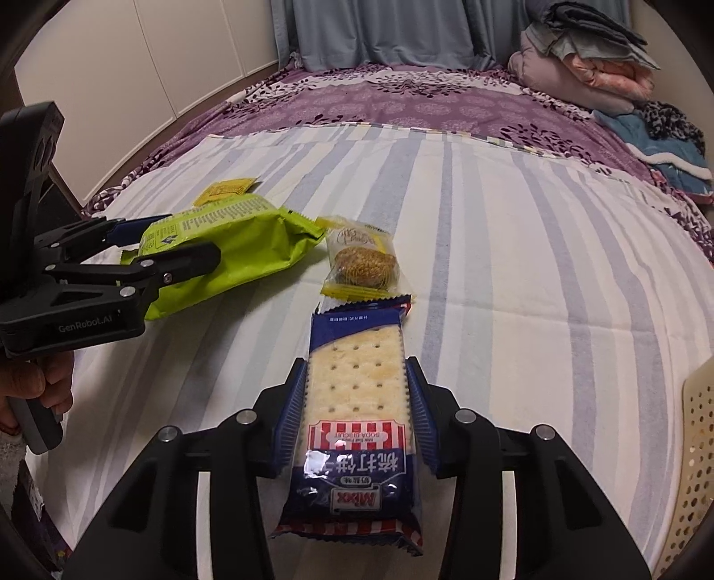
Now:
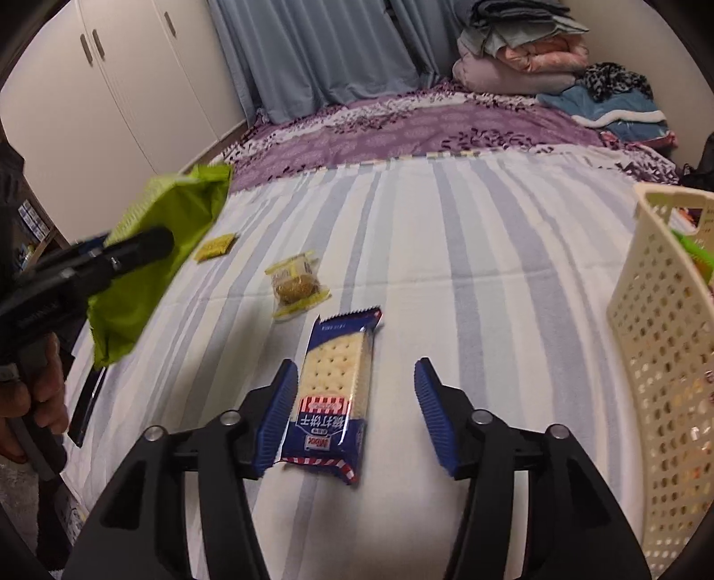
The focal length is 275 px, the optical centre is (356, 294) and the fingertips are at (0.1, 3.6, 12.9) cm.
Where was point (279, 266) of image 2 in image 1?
[349, 225]
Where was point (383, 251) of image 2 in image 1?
[481, 254]
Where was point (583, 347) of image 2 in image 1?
[668, 432]
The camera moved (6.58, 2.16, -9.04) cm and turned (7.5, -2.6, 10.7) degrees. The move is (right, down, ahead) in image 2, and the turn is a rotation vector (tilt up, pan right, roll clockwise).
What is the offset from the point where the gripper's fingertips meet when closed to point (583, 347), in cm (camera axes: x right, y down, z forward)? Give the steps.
In image 1: (668, 432)
Lens distortion: too large to triangulate
Estimated depth ≈ 14.1 cm
Right of the camera ≈ 16.0 cm
Down from the camera ≈ 3.8 cm
From the fingertips = (right, down, depth) − fingertips = (16.0, 3.8, 14.1) − (0.1, 3.6, 12.9) = (15.9, 0.2, 1.2) cm
Is that point where the fingertips would close? no
